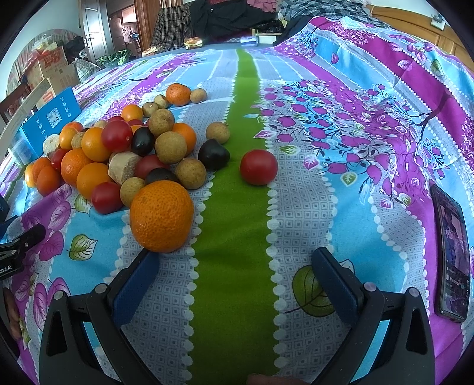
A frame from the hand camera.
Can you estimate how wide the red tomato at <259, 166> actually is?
Around 1.1 inches
